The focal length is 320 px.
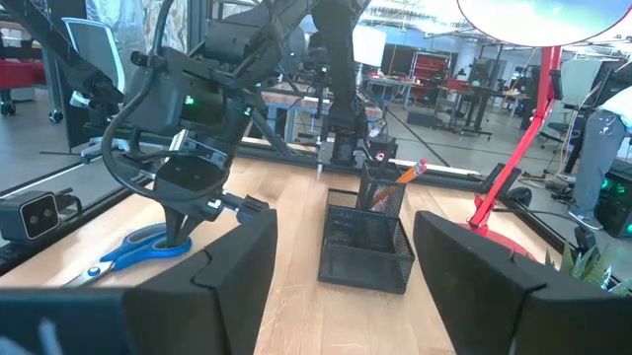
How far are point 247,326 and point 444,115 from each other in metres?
4.89

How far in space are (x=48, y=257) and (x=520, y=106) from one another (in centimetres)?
510.8

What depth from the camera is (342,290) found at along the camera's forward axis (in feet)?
1.26

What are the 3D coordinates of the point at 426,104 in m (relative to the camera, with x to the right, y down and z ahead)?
(1.585, -1.019, 4.537)

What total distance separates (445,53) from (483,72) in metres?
0.56

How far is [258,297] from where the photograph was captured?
9.2 centimetres

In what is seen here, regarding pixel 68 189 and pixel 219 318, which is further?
pixel 68 189

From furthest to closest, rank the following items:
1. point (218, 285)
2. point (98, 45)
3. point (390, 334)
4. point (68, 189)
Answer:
point (98, 45)
point (68, 189)
point (390, 334)
point (218, 285)

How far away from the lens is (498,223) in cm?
63.5

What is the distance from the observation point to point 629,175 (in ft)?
9.83

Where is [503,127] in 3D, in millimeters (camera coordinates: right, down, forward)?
(2589, -659, 4363)

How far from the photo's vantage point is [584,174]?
2938 mm

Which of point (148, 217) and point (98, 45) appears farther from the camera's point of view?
point (98, 45)

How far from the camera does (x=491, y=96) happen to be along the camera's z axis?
168.30 inches

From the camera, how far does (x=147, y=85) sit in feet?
0.92

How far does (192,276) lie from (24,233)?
42.2 centimetres

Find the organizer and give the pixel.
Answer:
[367, 242]

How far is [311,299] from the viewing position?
362mm
